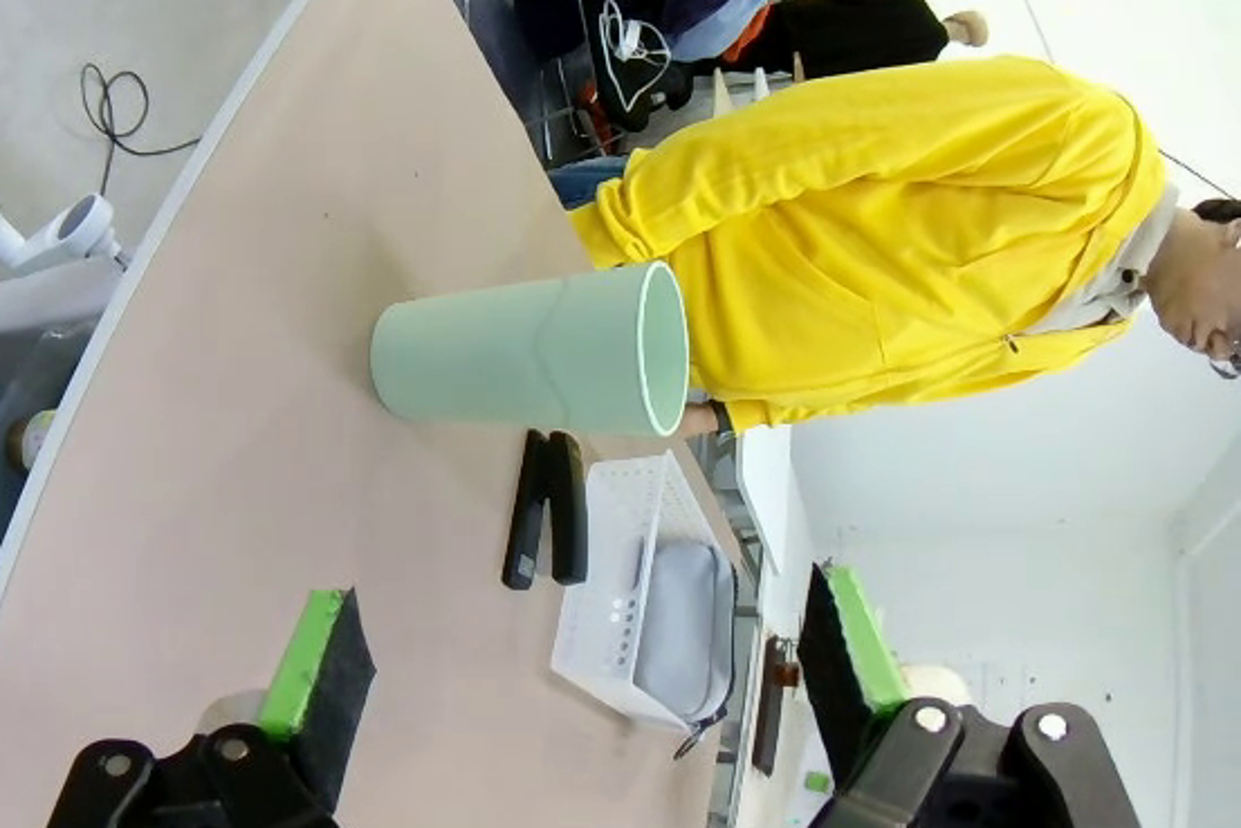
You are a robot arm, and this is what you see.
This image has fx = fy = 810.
Which of the two, the basket or the cup, is further from the camera?
basket
Check whether the width of the cup is under 7 in.
yes
The length of the cup is what? (Unit: inches) Number only.
7
Estimate how far the grey pouch located at (685, 642) lies from the basket located at (645, 508) in the physical scene. (Unit: inches) Number only.
7
